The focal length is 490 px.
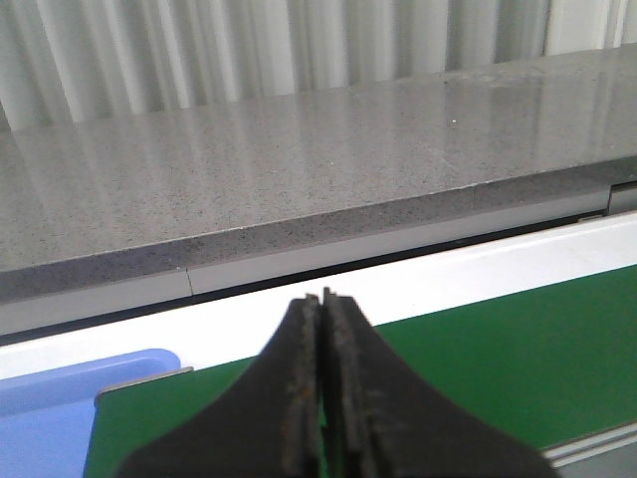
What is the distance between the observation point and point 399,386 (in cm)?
7.6

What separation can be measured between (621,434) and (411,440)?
1.163ft

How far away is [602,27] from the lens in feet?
3.893

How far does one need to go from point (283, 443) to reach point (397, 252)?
1.972 ft

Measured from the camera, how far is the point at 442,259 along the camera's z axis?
62.9 centimetres

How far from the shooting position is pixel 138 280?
0.575m

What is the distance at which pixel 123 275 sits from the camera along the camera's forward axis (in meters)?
0.566

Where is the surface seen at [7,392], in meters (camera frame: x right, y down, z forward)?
(-0.293, 0.166, 0.462)

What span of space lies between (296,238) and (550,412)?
335 millimetres

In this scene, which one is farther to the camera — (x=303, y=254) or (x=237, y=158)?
(x=237, y=158)

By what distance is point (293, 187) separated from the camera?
65.7cm

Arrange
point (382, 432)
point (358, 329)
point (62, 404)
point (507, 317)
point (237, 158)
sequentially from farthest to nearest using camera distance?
point (237, 158) → point (62, 404) → point (507, 317) → point (358, 329) → point (382, 432)

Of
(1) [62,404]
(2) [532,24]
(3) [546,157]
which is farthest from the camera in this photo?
(2) [532,24]

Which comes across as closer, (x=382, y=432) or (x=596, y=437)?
(x=382, y=432)

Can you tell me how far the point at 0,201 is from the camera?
27.49 inches

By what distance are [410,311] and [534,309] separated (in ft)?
0.478

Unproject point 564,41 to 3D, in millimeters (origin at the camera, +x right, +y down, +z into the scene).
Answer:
(585, -417, 1172)

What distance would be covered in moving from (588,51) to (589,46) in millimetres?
12

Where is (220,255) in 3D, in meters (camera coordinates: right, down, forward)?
(-0.118, 0.046, 0.584)

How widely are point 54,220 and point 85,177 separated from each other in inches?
5.55

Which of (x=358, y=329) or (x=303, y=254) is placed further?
(x=303, y=254)

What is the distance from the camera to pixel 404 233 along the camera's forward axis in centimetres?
63.5

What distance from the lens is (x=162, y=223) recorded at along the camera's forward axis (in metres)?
0.599
